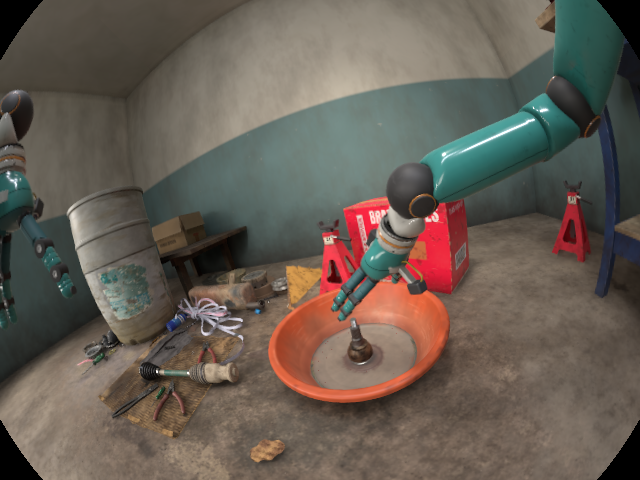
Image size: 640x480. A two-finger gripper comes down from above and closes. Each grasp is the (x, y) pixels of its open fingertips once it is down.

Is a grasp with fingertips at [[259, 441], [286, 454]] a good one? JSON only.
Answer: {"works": true}

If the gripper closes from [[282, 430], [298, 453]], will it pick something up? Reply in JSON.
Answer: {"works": false, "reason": "misses"}

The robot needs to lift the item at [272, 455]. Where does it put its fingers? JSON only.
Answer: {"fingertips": [[254, 442], [280, 460]]}

